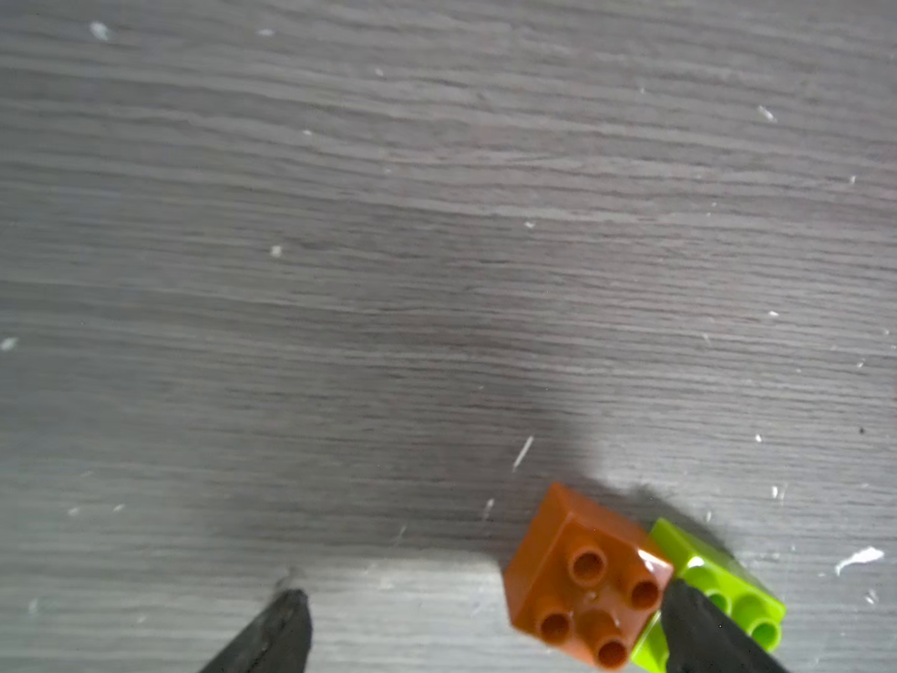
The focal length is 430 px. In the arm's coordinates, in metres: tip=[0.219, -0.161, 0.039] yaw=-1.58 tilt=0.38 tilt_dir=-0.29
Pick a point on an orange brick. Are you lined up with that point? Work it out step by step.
Orange brick: at (583, 577)
Going straight down, the gripper lands at: (471, 554)
Error right in the image ≈ 0.025 m
Error up in the image ≈ 0.005 m (as if seen from straight overhead; perspective puts the point's pixel below the landing spot)
Image right, in the arm's axes = (cos(yaw), sin(yaw)) = (cos(-1.58), sin(-1.58)) = (-0.009, -1.000)
Image up, in the arm's axes = (-sin(yaw), cos(yaw)) = (1.000, -0.009)
Move = error right × image right + error up × image up = 0.025 × (-0.009, -1.000) + 0.005 × (1.000, -0.009) = (0.005, -0.025) m
Goal = tip + move = (0.219, -0.161) + (0.005, -0.025) = (0.224, -0.186) m
Length of the move = √(0.005² + (-0.025)²) = 0.025 m
Lined up (within 0.02 m)? 0.025 ≥ 0.02, so no
